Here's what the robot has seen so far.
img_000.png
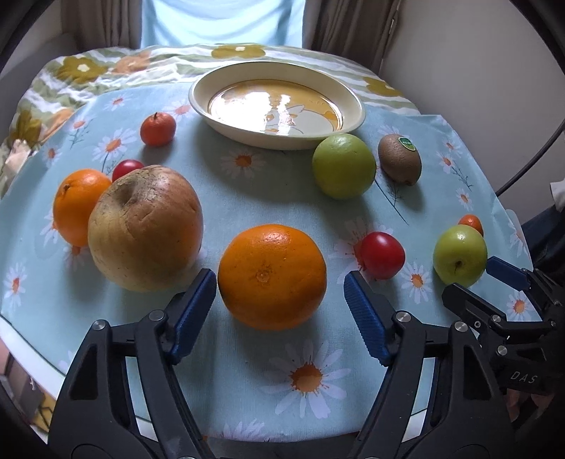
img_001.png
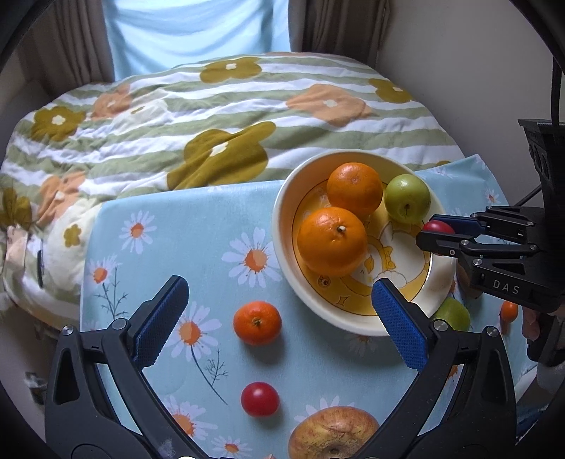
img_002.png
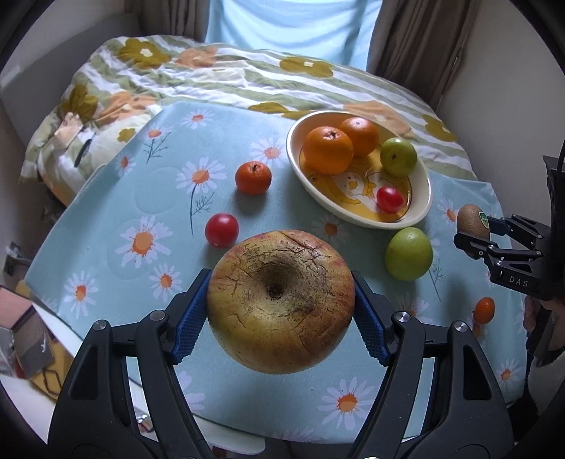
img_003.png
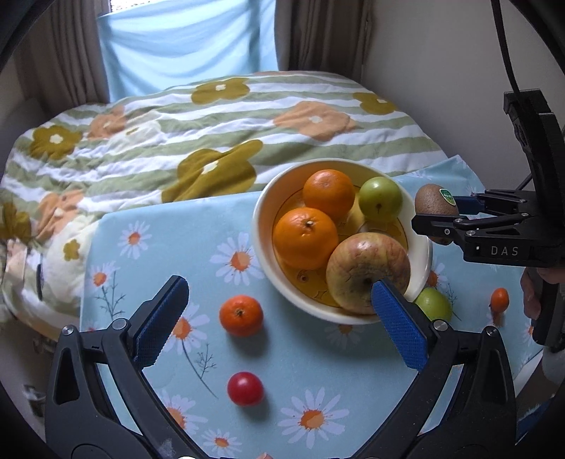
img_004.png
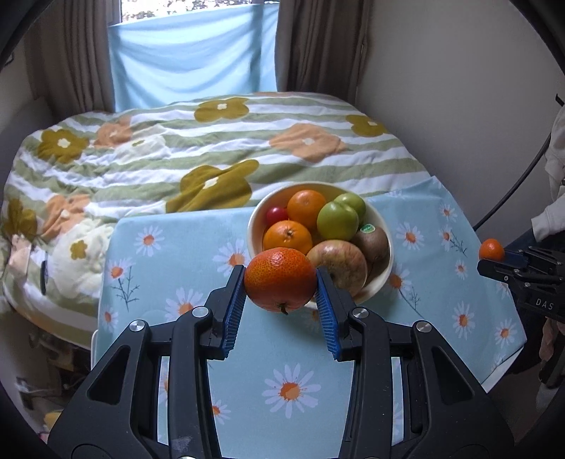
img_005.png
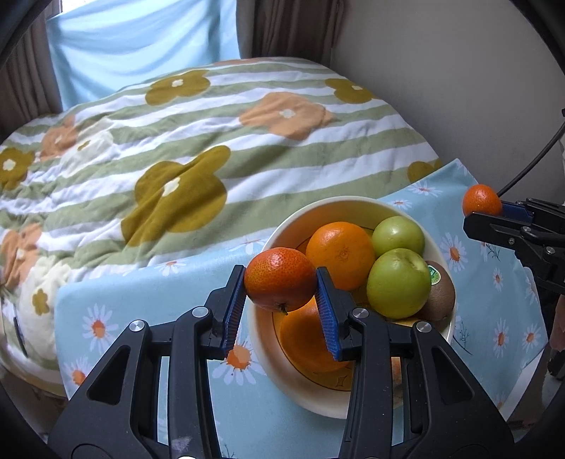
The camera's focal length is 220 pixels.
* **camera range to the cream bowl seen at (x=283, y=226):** 17.9 centimeters
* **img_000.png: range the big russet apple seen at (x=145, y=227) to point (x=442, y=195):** 29.0 centimeters
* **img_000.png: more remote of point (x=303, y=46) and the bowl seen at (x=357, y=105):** point (x=303, y=46)
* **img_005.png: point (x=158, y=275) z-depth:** 17.9 centimeters
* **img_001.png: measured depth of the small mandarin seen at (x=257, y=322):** 15.1 centimeters
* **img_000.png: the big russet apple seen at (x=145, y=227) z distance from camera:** 8.1 centimeters
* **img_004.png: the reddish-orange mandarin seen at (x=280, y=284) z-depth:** 9.8 centimeters
